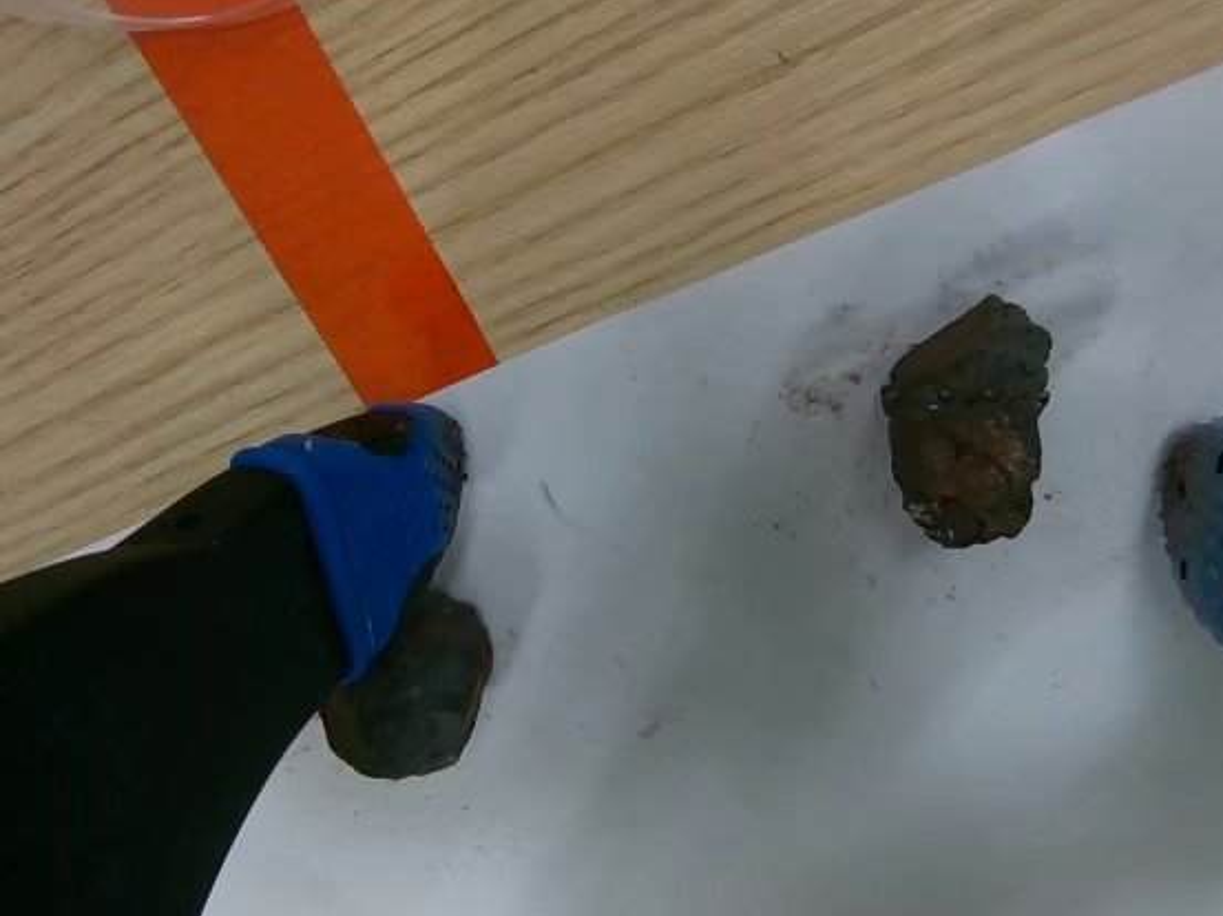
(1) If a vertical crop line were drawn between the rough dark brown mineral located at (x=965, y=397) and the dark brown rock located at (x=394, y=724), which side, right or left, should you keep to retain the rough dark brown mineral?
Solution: right
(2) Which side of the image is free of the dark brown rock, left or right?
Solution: right
